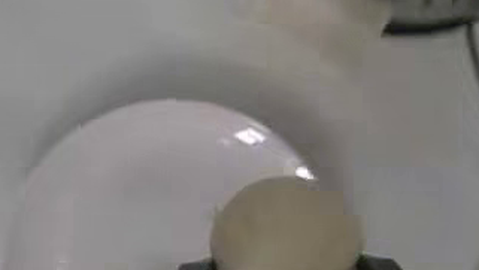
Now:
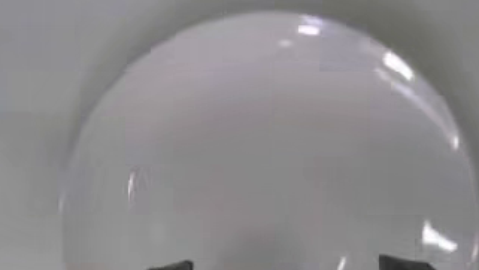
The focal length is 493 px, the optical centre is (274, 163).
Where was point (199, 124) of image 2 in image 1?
[141, 172]
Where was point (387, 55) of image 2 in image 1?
[297, 161]
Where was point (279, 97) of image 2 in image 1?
[209, 168]
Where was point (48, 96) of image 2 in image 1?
[24, 117]
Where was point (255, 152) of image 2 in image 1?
[179, 204]
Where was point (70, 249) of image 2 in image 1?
[11, 247]
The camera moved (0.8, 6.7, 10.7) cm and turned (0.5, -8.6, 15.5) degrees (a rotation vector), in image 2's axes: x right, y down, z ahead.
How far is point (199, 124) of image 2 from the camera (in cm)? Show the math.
Match in image 1: (141, 172)
Lens distortion: small
Corrected for the turn = (141, 172) rotated by (-0.5, 8.6, -15.5) degrees = (224, 200)
Parallax in y = 200 - 124 = 76 px
Pixels from centre = 200 - 163 = 37 px
Depth = (focal length × move down - pixels from centre × move ahead) / parallax = (493 × 6.7 - 37 × 10.7) / 76 = (3303.1 - 395.9) / 76 = 2907.2 / 76 = 38.3 cm
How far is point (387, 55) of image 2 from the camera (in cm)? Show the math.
Match in image 1: (297, 161)
Lens distortion: small
Corrected for the turn = (297, 161) rotated by (-0.5, 8.6, -15.5) degrees = (371, 149)
Parallax in y = 149 - 55 = 94 px
Pixels from centre = 149 - 163 = -14 px
Depth = (focal length × move down - pixels from centre × move ahead) / parallax = (493 × 6.7 - (-14) × 10.7) / 94 = (3303.1 - (-149.8)) / 94 = 3452.9 / 94 = 36.7 cm
